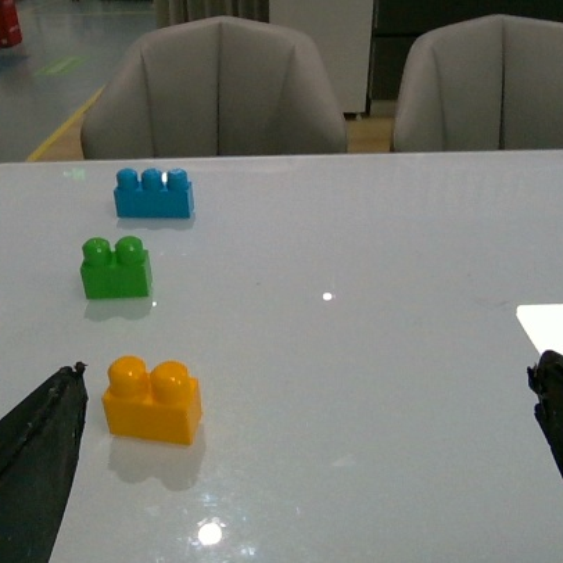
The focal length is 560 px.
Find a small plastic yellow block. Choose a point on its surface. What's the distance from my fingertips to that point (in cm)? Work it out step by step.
Where the fingertips would meet: pixel (294, 358), depth ≈ 10.2 cm
Small plastic yellow block: pixel (154, 406), depth ≈ 38.4 cm
Forward = object depth - fingertip depth = 38.4 - 10.2 = 28.2 cm
Right of the fingertips ≈ -7.2 cm
Down from the fingertips ≈ 9.3 cm
Total distance = sqrt(forward^2 + right^2 + down^2) = sqrt(28.2^2 + (-7.2)^2 + 9.3^2) = 30.6 cm
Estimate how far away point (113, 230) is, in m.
0.689
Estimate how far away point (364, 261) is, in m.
0.611
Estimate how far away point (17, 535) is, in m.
0.076
